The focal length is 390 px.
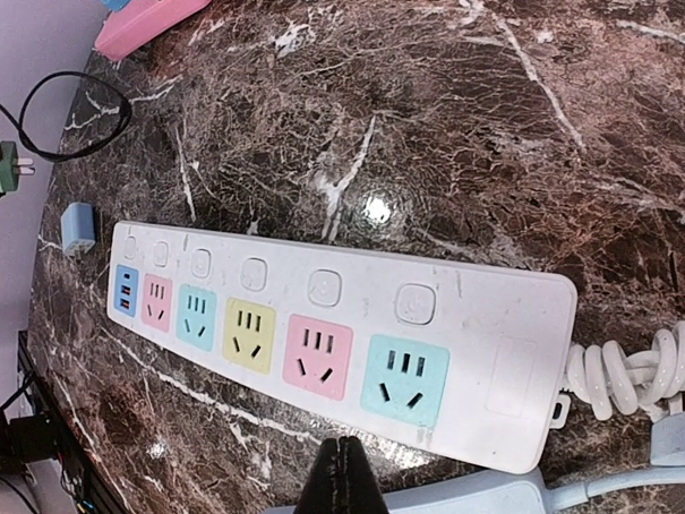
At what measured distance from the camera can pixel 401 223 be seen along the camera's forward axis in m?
0.19

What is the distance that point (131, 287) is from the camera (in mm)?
246

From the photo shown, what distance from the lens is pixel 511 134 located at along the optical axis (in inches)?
6.35

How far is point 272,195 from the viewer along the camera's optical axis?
22.6 centimetres

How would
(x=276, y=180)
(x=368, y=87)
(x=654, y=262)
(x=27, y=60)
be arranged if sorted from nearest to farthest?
(x=654, y=262)
(x=368, y=87)
(x=276, y=180)
(x=27, y=60)

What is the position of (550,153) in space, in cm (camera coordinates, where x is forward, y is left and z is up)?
(15.2, -9.3, 4.6)

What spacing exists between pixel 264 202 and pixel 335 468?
0.584 feet

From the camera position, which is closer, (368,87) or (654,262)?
(654,262)

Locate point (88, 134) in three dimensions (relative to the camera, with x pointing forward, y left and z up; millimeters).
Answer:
(376, 300, 145)

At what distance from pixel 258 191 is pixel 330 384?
0.13 m

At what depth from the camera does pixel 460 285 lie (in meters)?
0.14

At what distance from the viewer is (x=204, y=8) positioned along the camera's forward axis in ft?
0.93

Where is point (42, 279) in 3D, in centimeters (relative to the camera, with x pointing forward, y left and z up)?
(42.8, 41.8, -3.1)

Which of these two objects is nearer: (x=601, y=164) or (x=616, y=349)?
(x=616, y=349)

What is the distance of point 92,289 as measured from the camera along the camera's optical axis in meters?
0.34

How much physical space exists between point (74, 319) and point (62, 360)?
0.07 meters

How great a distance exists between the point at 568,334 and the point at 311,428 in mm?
145

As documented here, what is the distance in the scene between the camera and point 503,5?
16.3cm

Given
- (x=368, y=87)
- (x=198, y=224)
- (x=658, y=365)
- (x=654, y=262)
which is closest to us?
(x=658, y=365)

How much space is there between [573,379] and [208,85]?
296mm

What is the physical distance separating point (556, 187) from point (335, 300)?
110 mm

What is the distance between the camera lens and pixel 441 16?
0.589 feet
